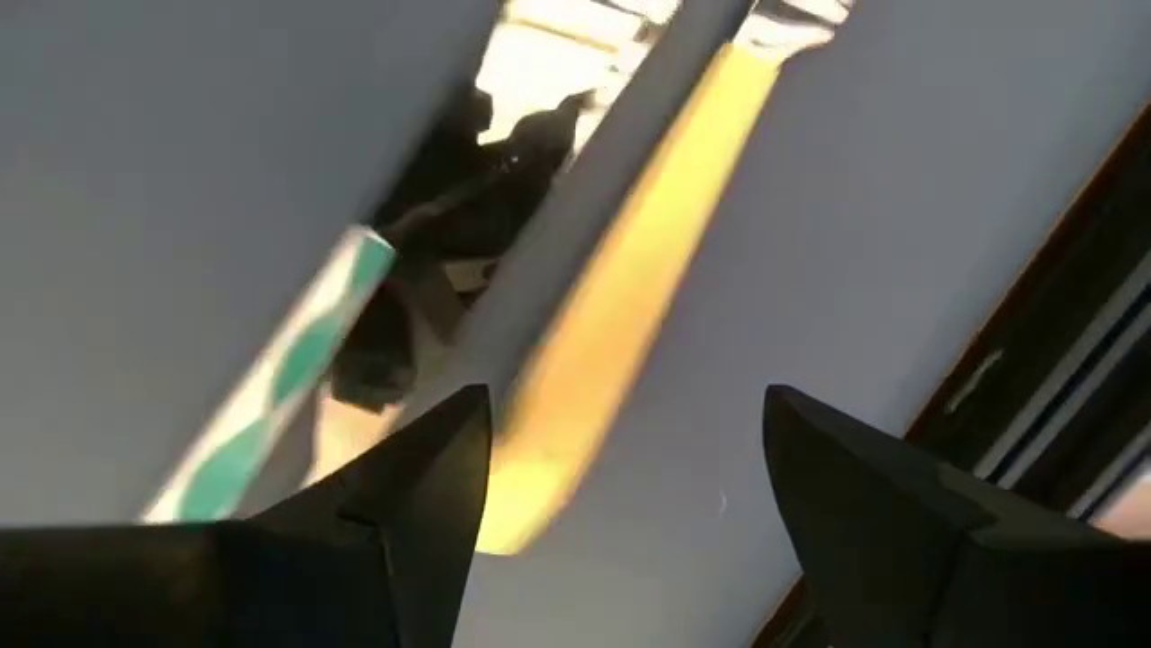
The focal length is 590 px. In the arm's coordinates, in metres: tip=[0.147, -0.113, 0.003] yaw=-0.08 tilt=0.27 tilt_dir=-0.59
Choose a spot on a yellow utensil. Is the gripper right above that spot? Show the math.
Yellow utensil: at (619, 287)
Going straight down, the gripper lands at: (605, 376)
Error right in the picture ≈ 0.002 m
Error up in the picture ≈ 0.019 m
Picture right, in the arm's axes = (cos(yaw), sin(yaw)) = (cos(-0.08), sin(-0.08)) = (0.997, -0.080)
Picture up, in the arm's axes = (-sin(yaw), cos(yaw)) = (0.080, 0.997)
Move = error right × picture right + error up × picture up = 0.002 × (0.997, -0.080) + 0.019 × (0.080, 0.997) = (0.004, 0.019) m
Target = tip + move = (0.147, -0.113) + (0.004, 0.019) = (0.151, -0.094) m
Length of the move = √(0.004² + 0.019²) = 0.019 m
Lined up (within 0.02 m)? 0.019 < 0.02, so yes
